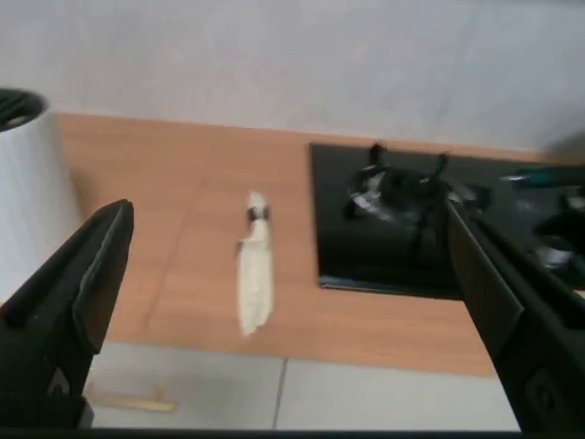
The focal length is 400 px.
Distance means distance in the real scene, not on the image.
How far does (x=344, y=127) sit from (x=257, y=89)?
21.0 centimetres

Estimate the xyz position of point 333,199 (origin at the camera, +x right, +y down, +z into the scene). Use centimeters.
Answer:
(6.5, -3.3, 64.9)

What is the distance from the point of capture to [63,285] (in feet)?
0.265

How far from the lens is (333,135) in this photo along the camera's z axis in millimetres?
869

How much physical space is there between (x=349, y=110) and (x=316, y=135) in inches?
3.79

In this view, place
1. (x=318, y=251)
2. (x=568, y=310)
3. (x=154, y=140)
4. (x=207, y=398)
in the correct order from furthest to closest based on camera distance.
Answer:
(x=154, y=140), (x=318, y=251), (x=207, y=398), (x=568, y=310)

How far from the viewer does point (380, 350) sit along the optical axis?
441 millimetres

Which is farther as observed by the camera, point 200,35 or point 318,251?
point 200,35

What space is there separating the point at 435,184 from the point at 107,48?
696mm

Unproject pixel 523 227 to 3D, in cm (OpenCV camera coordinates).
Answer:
(35.4, 1.2, 63.9)

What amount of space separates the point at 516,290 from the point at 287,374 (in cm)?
35.9

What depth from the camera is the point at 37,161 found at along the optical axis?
0.388 m

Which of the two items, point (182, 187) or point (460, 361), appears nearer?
point (460, 361)

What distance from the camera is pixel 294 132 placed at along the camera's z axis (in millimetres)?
857

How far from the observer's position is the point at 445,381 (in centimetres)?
43.3

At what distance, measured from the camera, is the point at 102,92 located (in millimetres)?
843

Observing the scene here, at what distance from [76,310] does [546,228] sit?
0.708m

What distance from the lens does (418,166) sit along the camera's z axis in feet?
2.524

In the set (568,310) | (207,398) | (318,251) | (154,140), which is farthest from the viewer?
(154,140)

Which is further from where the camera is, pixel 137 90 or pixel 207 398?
pixel 137 90

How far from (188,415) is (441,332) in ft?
0.952

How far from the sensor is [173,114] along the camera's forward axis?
87.3 centimetres

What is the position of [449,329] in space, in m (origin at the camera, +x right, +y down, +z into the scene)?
(0.177, 0.126, 0.467)
